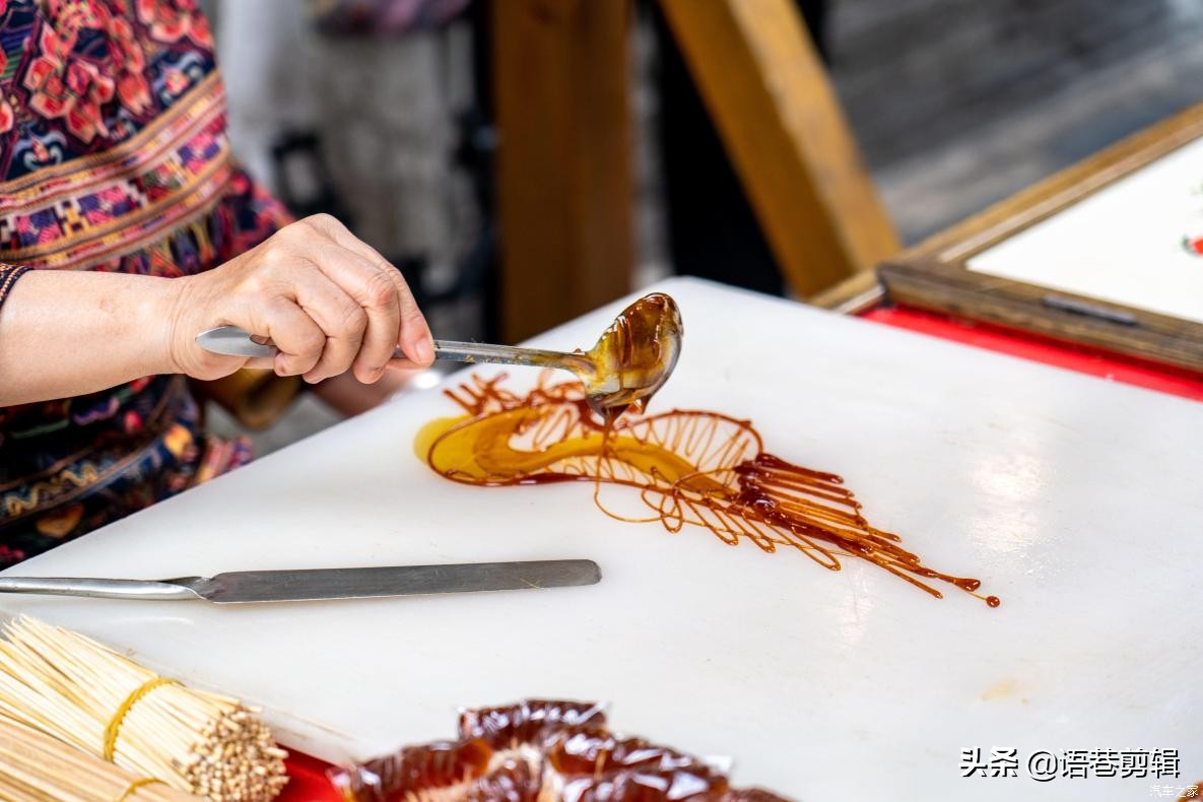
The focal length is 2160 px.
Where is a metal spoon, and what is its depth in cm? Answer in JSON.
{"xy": [597, 370], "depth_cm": 99.8}
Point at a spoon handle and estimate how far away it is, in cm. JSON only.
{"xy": [442, 351], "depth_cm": 94.4}
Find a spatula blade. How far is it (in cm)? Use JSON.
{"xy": [397, 581], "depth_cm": 90.0}
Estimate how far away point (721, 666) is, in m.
0.860
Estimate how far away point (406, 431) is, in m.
1.059
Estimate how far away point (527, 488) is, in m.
1.002
